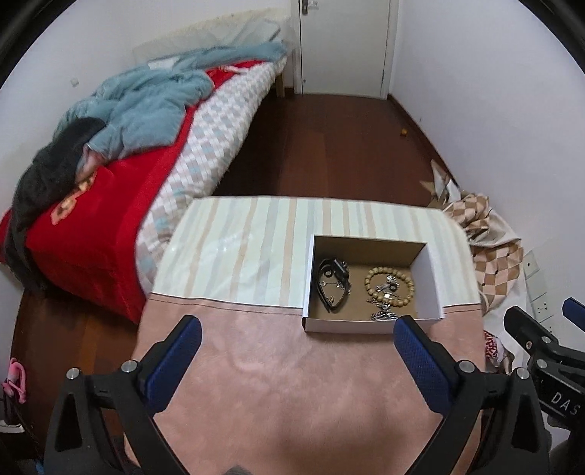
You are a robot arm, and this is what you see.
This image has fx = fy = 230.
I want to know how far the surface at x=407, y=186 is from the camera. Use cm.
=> 114.9
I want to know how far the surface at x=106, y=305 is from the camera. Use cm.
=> 48.7
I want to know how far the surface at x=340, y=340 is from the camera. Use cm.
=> 29.8
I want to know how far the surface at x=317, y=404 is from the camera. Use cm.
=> 24.7
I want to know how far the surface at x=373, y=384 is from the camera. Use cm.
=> 25.7
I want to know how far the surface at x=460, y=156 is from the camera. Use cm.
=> 98.6
